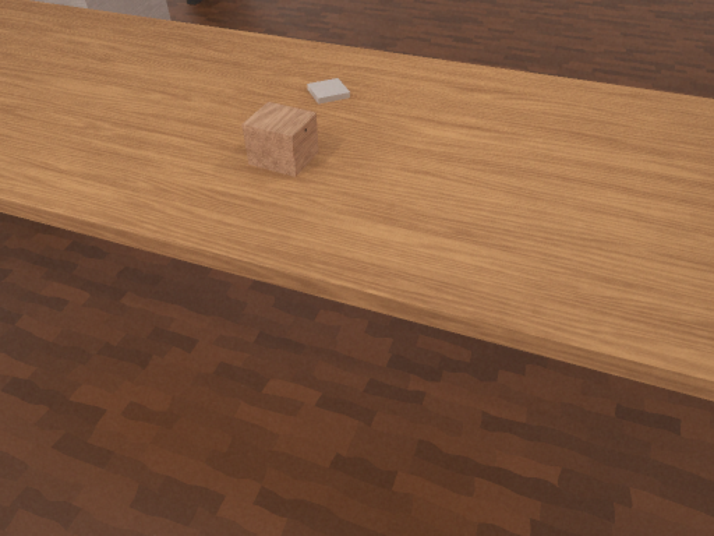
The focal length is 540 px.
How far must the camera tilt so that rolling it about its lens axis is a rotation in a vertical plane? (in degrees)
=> 45 degrees
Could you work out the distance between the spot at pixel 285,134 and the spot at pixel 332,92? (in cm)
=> 22 cm
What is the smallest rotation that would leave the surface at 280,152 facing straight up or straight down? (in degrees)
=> 90 degrees
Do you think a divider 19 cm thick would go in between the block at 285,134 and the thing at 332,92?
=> no
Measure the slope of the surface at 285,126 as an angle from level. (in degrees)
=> 1 degree
